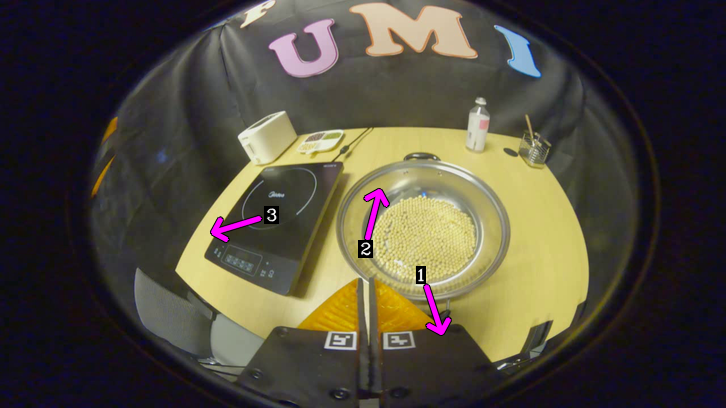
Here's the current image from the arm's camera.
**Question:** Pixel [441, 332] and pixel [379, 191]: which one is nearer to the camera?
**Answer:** The closer one is pixel [441, 332].

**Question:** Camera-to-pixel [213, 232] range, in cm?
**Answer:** I'd say 39.5 centimetres.

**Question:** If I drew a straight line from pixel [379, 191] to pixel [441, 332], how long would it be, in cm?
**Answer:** I'd say 30.6 centimetres.

